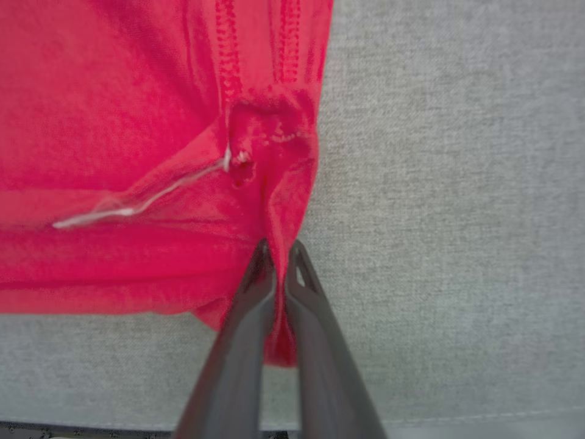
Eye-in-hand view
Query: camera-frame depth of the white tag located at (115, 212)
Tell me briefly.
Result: Somewhere near 9.6 cm.
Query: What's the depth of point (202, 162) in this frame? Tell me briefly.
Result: Depth: 9.4 cm.
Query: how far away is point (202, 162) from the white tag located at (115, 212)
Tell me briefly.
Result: Roughly 3.5 cm.
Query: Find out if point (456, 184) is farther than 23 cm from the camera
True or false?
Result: false
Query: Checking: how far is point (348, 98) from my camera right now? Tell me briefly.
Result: I'd estimate 10.1 cm.
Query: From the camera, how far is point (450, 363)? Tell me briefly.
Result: Roughly 11.2 cm from the viewpoint.
